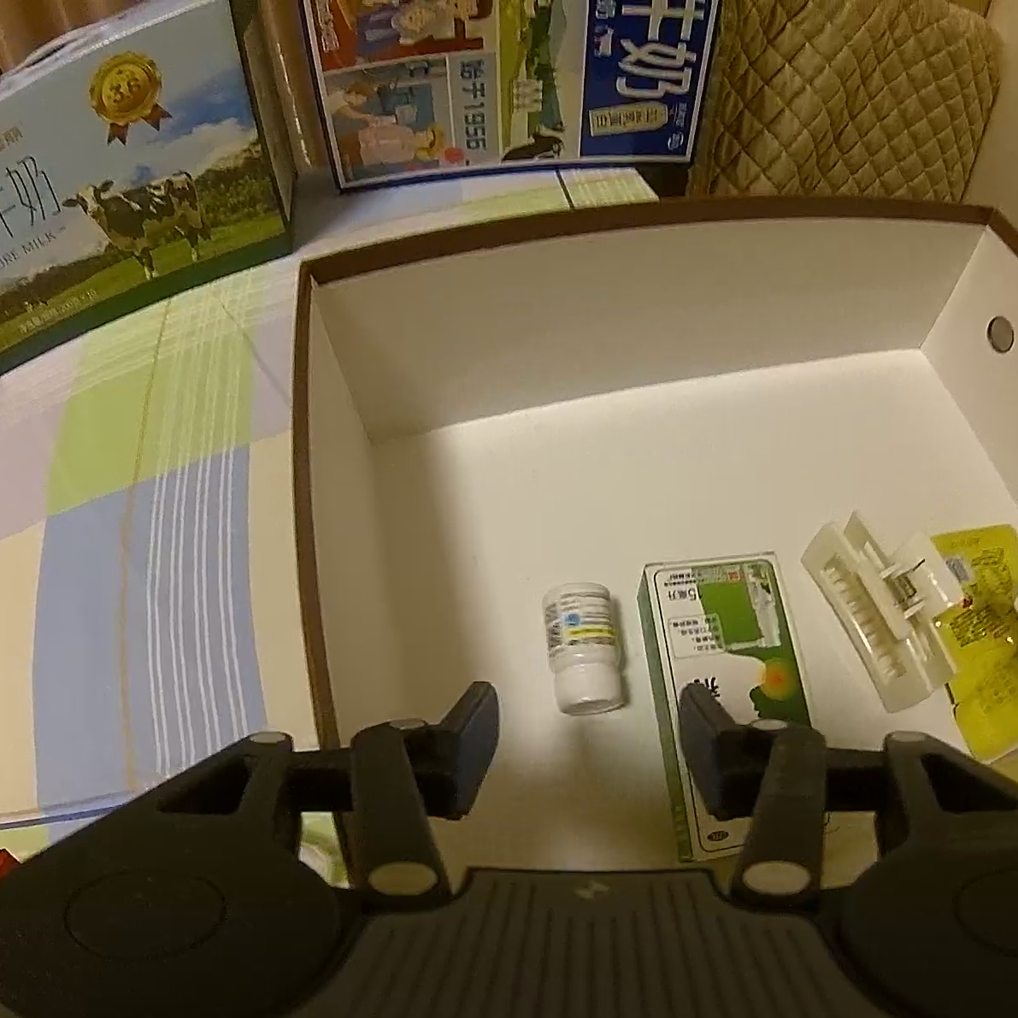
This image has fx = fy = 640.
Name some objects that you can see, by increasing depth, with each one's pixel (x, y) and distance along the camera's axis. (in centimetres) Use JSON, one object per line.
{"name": "white plastic clip", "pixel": [888, 607], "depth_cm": 23.3}
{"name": "green and white box", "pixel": [722, 624], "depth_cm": 23.6}
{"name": "white pill bottle", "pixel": [581, 632], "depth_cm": 23.8}
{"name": "blue milk carton box", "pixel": [408, 90], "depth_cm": 33.9}
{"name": "brown quilted chair", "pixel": [888, 98], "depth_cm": 46.7}

